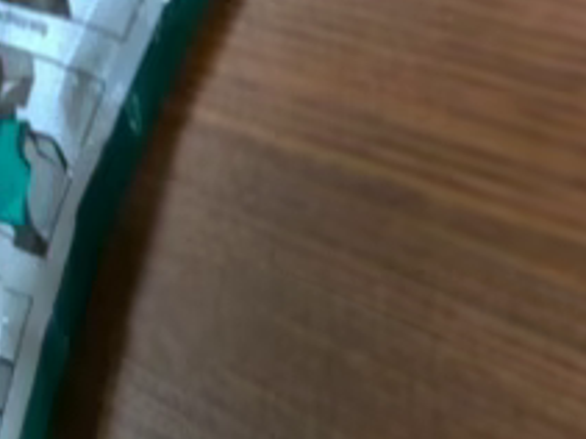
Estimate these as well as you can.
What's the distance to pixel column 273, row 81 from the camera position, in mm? ~180 millimetres.
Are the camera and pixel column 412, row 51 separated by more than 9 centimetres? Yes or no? Yes.
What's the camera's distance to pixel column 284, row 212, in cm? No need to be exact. ~18 centimetres.
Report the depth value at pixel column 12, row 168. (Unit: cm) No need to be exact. ~19 centimetres.
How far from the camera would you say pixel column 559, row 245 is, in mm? ~159 millimetres.
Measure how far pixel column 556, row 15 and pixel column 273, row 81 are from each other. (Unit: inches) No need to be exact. ~2 inches.
